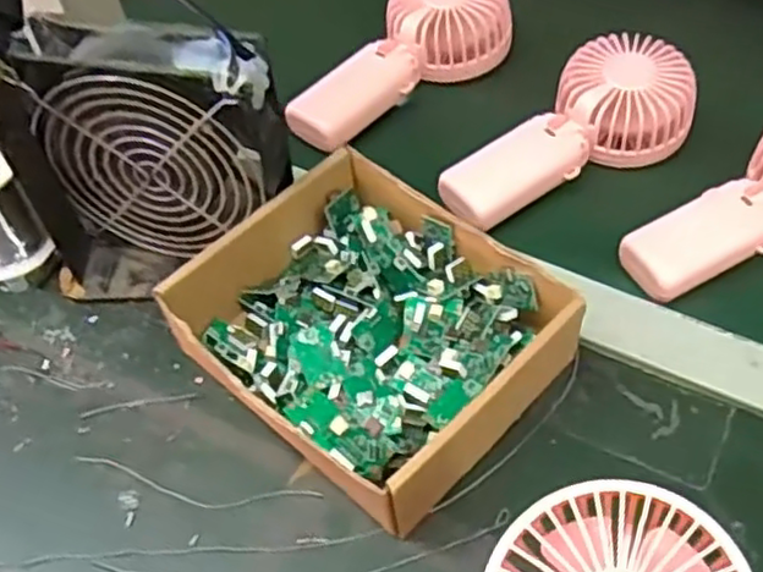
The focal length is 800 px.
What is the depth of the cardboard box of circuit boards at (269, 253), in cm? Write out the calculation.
Edges: (255, 211), (506, 434)
Actual span ≈ 17.2 cm
Apparent span = √((506 − 255)² + (434 − 211)²) = 336 px
Distance = focal length × actual span / apparent span = 800 × 17.2 / 336 = 41.0 cm
